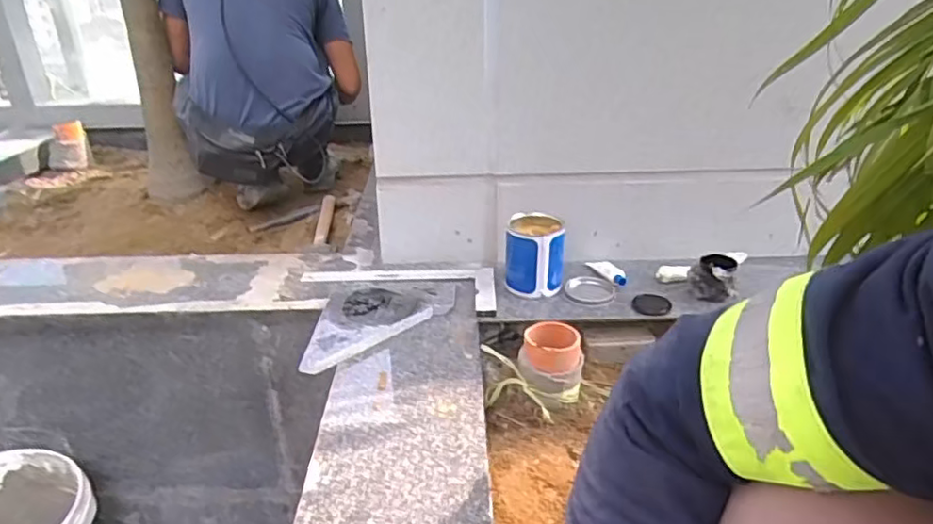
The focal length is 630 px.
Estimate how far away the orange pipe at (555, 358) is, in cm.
94.9
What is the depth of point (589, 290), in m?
1.105
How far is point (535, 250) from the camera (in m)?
1.061
